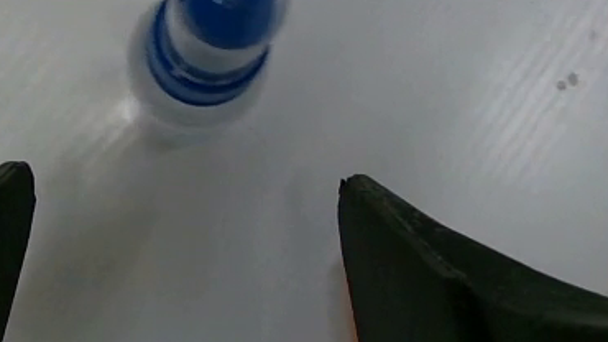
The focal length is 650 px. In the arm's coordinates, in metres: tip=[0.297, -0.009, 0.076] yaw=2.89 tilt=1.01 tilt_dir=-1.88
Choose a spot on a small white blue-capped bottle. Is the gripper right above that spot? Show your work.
Small white blue-capped bottle: at (199, 50)
Going straight down, the gripper lands at: (174, 187)
Offset right in the picture ≈ 0.001 m
Offset up in the picture ≈ 0.020 m
Picture right, in the arm's axes = (cos(yaw), sin(yaw)) = (cos(2.89), sin(2.89)) = (-0.969, 0.249)
Picture up, in the arm's axes = (-sin(yaw), cos(yaw)) = (-0.249, -0.969)
Move = offset right × picture right + offset up × picture up = 0.001 × (-0.969, 0.249) + 0.020 × (-0.249, -0.969) = (-0.006, -0.019) m
New position = tip + move = (0.297, -0.009) + (-0.006, -0.019) = (0.291, -0.028) m
Distance to move = √((-0.006)² + (-0.019)²) = 0.01992 m
Lined up (within 0.02 m)? 0.01992 < 0.02, so yes
